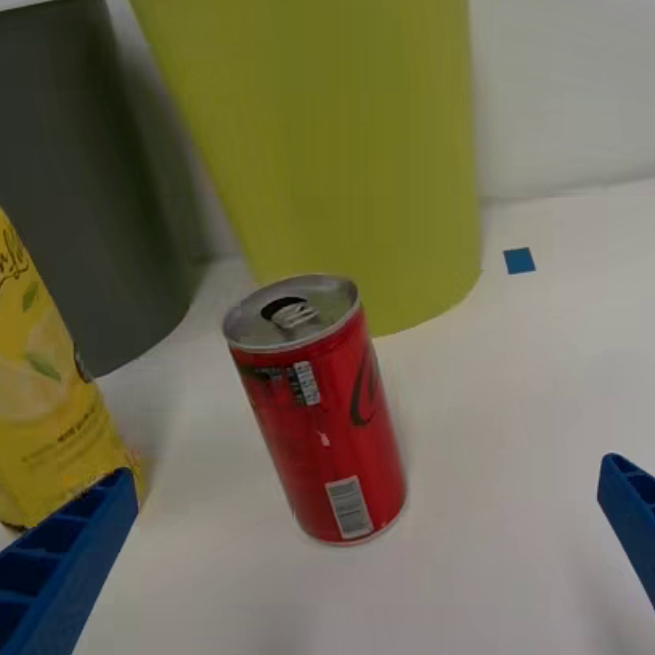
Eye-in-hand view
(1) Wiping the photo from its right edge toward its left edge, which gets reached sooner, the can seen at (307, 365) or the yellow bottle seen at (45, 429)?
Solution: the can
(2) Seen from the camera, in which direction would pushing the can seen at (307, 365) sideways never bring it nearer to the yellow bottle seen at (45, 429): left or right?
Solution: right
